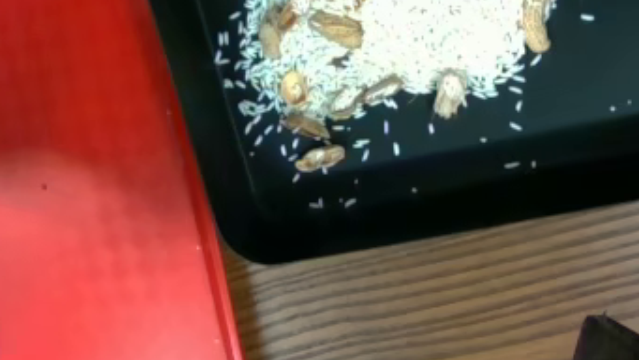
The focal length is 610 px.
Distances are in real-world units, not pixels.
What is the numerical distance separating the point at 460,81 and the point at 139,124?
174 mm

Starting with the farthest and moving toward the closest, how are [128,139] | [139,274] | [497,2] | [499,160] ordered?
[139,274] → [128,139] → [499,160] → [497,2]

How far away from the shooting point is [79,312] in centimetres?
37.9

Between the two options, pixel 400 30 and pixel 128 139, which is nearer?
pixel 400 30

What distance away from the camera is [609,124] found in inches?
11.79

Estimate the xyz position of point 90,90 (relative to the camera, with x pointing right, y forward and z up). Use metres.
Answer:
(-0.129, 0.333, 0.050)

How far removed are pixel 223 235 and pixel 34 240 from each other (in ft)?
0.47

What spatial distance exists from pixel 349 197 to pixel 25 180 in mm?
195

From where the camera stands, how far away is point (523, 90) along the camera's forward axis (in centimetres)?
29.9

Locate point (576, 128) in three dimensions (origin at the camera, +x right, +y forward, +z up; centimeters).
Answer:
(12.4, 30.2, 2.6)

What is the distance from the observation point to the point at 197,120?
299 mm

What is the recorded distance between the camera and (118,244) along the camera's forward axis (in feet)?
1.18

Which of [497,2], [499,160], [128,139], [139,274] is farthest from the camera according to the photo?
[139,274]

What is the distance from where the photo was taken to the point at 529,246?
1.073 feet

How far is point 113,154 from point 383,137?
0.504 feet

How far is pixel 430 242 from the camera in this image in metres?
0.33

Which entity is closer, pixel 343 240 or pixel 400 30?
pixel 400 30

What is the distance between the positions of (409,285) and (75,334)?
211mm

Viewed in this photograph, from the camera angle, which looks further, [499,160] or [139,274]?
[139,274]

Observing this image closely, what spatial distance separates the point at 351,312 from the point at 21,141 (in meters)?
0.22

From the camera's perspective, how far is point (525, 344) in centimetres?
34.3

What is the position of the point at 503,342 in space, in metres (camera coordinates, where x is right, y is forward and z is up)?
(0.099, 0.345, -0.087)

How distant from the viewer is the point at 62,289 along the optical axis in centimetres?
37.6
